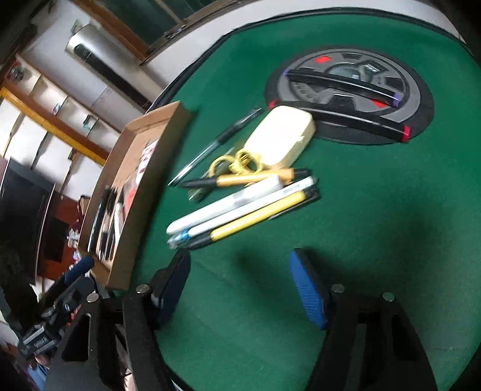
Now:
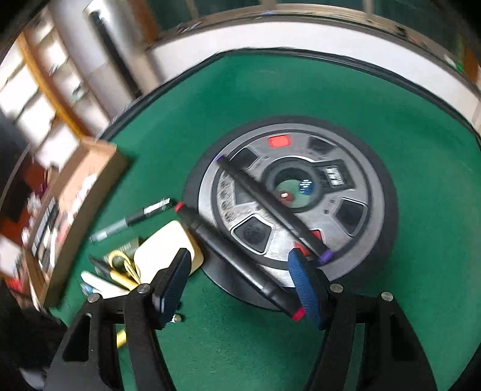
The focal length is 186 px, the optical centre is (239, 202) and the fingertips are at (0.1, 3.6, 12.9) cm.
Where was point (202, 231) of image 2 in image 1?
[307, 108]
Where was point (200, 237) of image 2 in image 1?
[309, 110]
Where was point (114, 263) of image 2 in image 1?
[217, 172]
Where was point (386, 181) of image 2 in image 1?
[404, 65]
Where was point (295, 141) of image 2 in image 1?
[333, 57]
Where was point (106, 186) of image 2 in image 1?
[173, 141]
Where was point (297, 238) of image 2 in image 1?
[371, 98]
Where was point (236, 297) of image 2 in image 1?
[356, 143]
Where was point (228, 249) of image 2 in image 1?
[334, 111]
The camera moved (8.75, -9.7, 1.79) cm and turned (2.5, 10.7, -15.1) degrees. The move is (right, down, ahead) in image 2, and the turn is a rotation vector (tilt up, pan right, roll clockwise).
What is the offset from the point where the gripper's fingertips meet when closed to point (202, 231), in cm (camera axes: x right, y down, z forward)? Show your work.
Same point in image 1: (307, 108)
Lens distortion: too large to triangulate
Depth ~ 15.4 cm
Right of the camera = (x - centre x) * depth / focal length = (202 - 239) * 15.4 / 186 = -3.1 cm
Down from the camera = (y - centre y) * depth / focal length = (231 - 202) * 15.4 / 186 = 2.4 cm
Offset = (right, down, depth) - fingertips = (-3.1, 2.4, 15.4) - (0.1, 3.6, 12.9) = (-3.2, -1.2, 2.5) cm
Between the fingers? no
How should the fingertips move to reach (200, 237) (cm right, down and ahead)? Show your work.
Same point in image 1: (309, 110)
Lens distortion: too large to triangulate
Depth ~ 15.3 cm
Right of the camera = (x - centre x) * depth / focal length = (200 - 239) * 15.3 / 186 = -3.2 cm
Down from the camera = (y - centre y) * depth / focal length = (237 - 202) * 15.3 / 186 = 2.9 cm
Offset = (right, down, depth) - fingertips = (-3.2, 2.9, 15.3) - (0.1, 3.6, 12.9) = (-3.3, -0.7, 2.4) cm
Between the fingers? no
